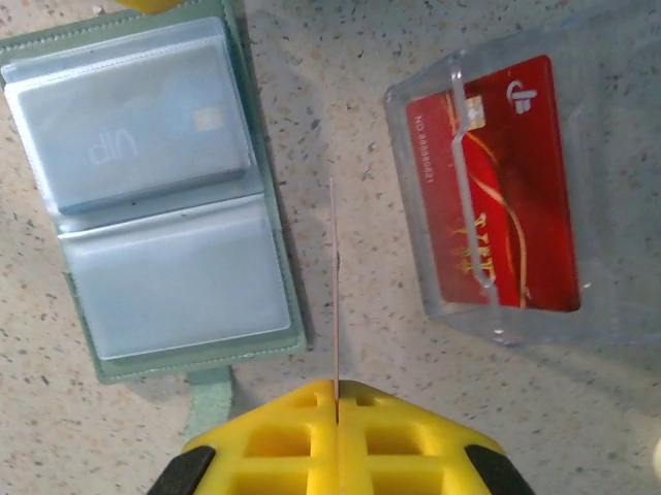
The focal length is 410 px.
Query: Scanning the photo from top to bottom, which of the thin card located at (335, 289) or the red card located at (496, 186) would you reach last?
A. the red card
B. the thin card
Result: B
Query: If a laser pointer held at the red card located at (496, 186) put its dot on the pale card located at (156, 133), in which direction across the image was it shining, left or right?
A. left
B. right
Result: A
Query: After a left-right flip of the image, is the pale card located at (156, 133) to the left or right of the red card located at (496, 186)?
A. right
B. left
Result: A
